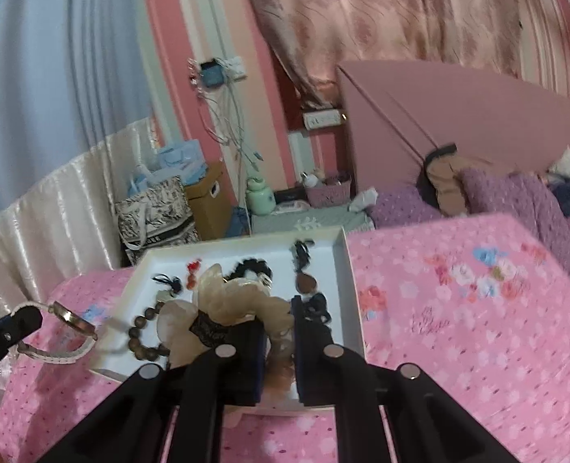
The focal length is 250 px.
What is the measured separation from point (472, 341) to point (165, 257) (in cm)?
45.6

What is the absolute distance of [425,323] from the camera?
0.736 feet

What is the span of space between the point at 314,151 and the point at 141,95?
79.9cm

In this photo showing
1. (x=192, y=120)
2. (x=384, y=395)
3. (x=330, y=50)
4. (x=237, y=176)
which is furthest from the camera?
(x=237, y=176)

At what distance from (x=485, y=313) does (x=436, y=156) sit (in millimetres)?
857

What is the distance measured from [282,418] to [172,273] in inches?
11.22

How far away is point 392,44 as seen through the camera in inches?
28.91

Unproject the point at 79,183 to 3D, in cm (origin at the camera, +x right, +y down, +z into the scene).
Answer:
(-51.2, -12.4, 46.1)

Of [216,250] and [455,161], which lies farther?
[455,161]

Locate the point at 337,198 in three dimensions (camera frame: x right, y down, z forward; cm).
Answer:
(21.5, -13.5, 100.9)

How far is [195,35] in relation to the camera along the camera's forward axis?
28.28 inches

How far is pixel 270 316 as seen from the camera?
0.328 feet

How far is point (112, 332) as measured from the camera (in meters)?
0.272

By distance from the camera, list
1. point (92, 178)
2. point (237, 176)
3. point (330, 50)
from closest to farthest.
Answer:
point (92, 178) < point (330, 50) < point (237, 176)

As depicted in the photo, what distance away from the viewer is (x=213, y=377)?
6.0cm

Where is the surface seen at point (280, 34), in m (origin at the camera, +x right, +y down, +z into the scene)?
(-0.011, -0.702, 0.689)

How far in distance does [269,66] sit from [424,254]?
0.880 m

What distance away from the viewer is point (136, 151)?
2.975ft

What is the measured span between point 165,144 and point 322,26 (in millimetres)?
829

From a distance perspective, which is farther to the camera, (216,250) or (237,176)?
(237,176)

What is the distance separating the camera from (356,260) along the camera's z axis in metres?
0.328

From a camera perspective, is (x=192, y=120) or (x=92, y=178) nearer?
(x=92, y=178)

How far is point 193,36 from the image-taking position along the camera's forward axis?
71.9 centimetres
